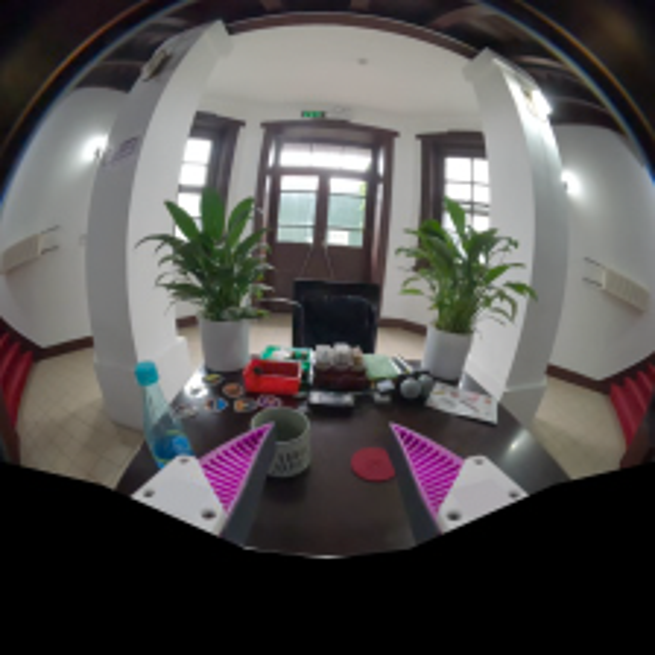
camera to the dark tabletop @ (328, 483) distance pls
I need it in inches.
Estimated at 14.5 in.
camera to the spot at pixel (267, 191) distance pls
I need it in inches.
Estimated at 128.3 in.
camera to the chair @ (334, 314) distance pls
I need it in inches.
Estimated at 46.8 in.
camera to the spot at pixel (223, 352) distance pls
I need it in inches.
Estimated at 27.2 in.
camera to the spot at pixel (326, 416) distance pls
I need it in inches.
Estimated at 21.9 in.
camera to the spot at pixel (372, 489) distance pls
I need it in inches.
Estimated at 14.0 in.
